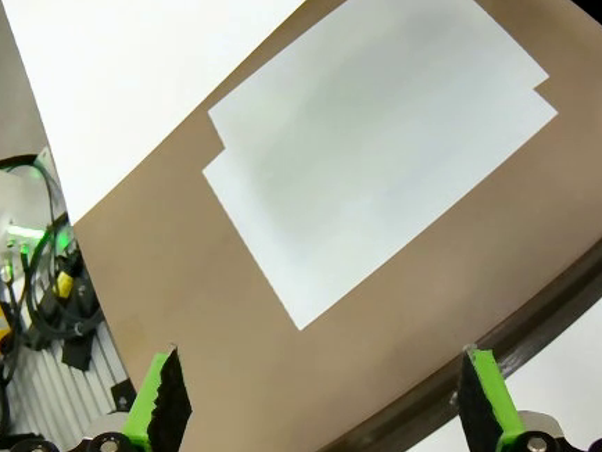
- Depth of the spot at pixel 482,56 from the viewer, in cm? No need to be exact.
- 42 centimeters
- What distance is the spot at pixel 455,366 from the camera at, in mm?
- 358 millimeters
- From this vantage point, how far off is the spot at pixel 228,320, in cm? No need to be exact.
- 48 centimeters
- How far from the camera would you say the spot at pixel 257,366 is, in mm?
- 453 millimeters
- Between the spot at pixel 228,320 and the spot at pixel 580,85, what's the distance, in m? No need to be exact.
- 0.39 meters
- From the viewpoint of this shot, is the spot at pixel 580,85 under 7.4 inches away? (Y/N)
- N
